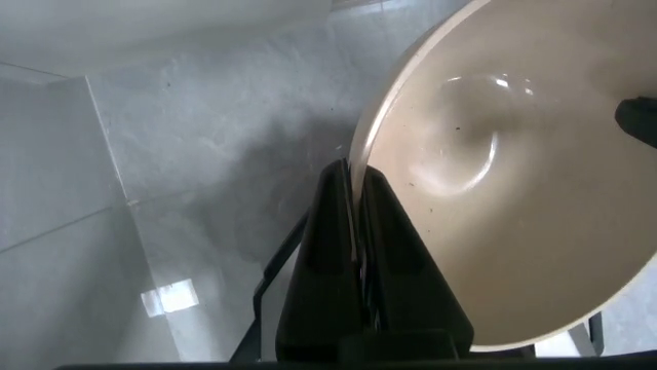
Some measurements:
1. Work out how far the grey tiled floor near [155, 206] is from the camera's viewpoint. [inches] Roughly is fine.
26
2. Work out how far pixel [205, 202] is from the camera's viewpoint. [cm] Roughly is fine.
68
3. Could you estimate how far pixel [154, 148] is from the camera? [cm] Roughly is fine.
65
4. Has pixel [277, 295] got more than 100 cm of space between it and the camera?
no
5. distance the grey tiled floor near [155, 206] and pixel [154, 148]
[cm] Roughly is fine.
11
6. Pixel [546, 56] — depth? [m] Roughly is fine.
0.14
